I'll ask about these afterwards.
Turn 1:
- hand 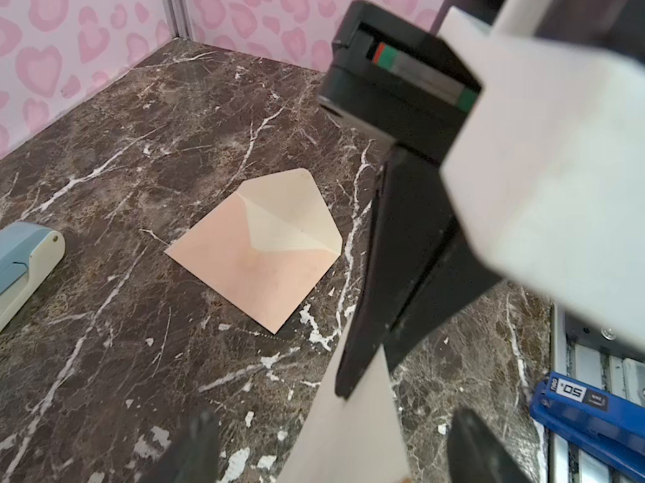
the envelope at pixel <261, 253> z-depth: 46.7 centimeters
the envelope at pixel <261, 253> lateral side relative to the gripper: left
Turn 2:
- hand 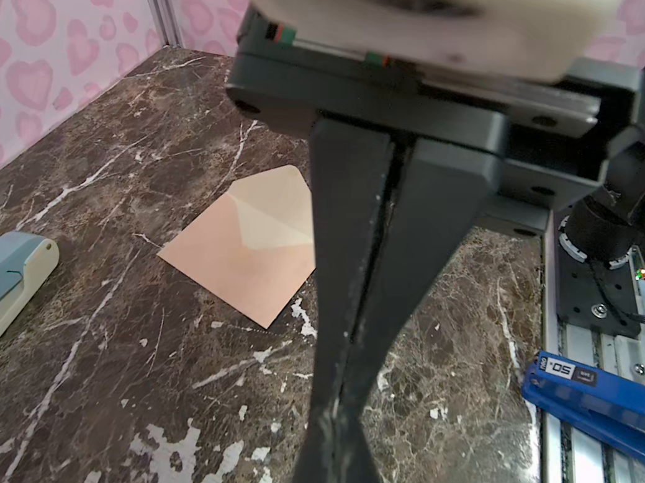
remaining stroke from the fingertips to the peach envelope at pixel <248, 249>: 33.7 centimeters
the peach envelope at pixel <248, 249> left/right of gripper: left
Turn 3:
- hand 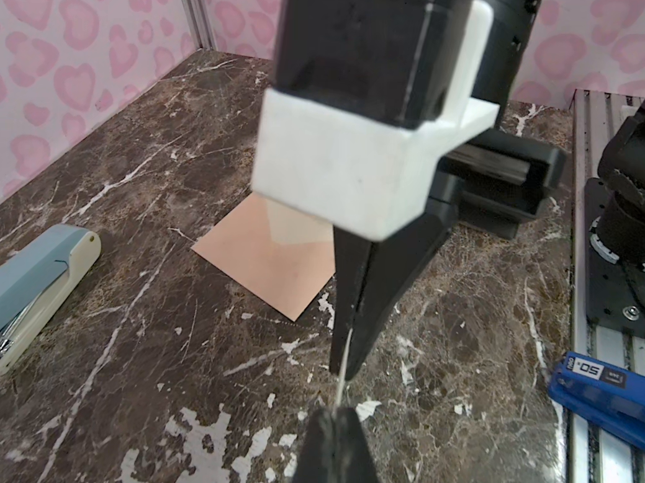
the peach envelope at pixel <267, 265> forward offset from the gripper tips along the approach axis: 32.3 centimeters
